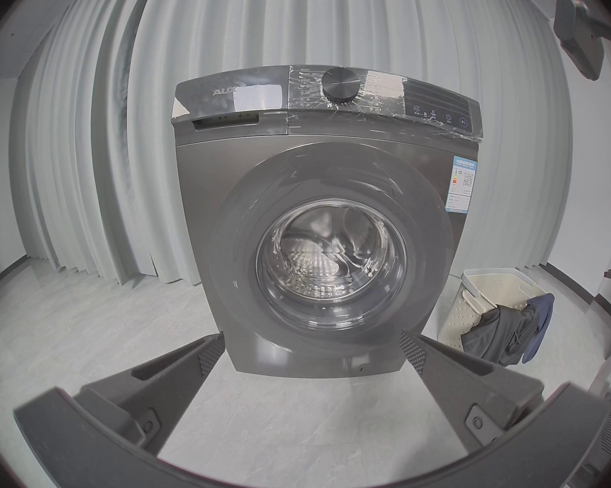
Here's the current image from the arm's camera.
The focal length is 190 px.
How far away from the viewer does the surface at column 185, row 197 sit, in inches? about 13 in
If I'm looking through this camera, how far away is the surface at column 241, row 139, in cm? about 27 cm
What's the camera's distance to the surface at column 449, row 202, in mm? about 305 mm
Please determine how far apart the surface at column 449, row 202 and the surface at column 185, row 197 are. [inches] about 20 in
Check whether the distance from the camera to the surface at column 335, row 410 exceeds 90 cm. no
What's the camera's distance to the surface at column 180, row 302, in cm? about 89 cm
